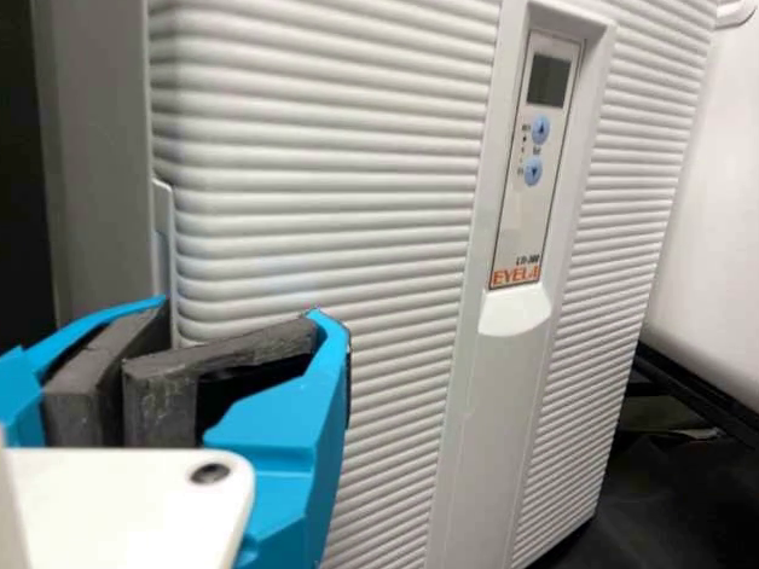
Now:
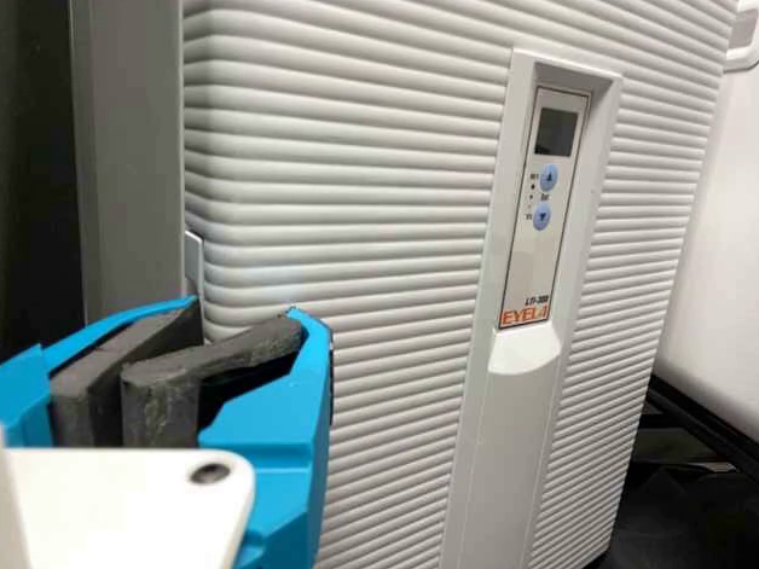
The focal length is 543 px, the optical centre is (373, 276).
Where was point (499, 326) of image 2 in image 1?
[489, 287]
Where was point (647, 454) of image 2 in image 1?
[631, 423]
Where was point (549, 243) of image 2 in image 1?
[540, 200]
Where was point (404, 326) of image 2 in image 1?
[391, 285]
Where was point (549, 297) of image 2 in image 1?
[540, 257]
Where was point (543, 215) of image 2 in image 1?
[534, 170]
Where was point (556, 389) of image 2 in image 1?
[546, 353]
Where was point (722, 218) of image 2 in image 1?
[711, 178]
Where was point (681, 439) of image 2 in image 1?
[664, 406]
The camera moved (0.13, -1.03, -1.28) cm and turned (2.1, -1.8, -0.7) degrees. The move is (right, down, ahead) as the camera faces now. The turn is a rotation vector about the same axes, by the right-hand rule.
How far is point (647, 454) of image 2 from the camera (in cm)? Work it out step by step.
Match in image 1: (631, 423)
Lens distortion: small
Without the rotation = (631, 423) rotated by (-2.1, 1.8, 0.7) degrees = (653, 450)
Parallax in x = 653 - 647 = 6 px, too small to triangulate
Depth by eye: about 64.2 cm
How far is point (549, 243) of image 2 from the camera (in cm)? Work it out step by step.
Match in image 1: (540, 200)
Lens distortion: small
Without the rotation = (540, 200) rotated by (-2.1, 1.8, 0.7) degrees = (559, 222)
Parallax in y = 222 - 243 = -21 px
Pixels from centre = 222 - 276 = -54 px
Depth = (focal length * move down - pixels from centre * move ahead) / parallax = (543 * (-1.03) - (-54) * (-1.28)) / (-21) = (-559.29 - 69.12) / (-21) = -628.41 / (-21) = 29.9 cm
